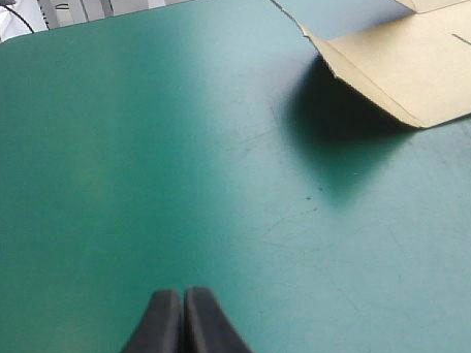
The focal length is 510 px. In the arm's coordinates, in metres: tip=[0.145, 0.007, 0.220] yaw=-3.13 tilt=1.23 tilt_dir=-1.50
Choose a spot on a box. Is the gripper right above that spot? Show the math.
Box: pixel (428, 59)
Where the gripper would land: below the image
Offset right in the image ≈ 0.208 m
Offset up in the image ≈ 0.359 m
Image right, in the arm's axes = (cos(yaw), sin(yaw)) = (cos(-3.13), sin(-3.13)) = (-1.000, -0.012)
Image up, in the arm's axes = (-sin(yaw), cos(yaw)) = (0.012, -1.000)
Move = offset right × image right + offset up × image up = 0.208 × (-1.000, -0.012) + 0.359 × (0.012, -1.000) = (-0.204, -0.361) m
Goal = tip + move = (0.145, 0.007) + (-0.204, -0.361) = (-0.059, -0.354) m
Distance to move = √((-0.204)² + (-0.361)²) = 0.415 m
Lined up (within 0.02 m)? 0.415 ≥ 0.02, so no
